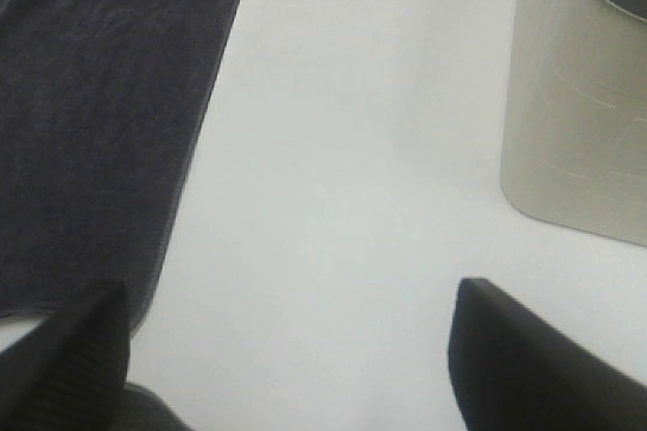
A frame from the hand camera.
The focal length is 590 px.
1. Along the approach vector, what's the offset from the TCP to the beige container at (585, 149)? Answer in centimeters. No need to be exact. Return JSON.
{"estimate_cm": 26}
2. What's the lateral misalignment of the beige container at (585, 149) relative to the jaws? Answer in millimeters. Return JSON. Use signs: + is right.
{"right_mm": 195}
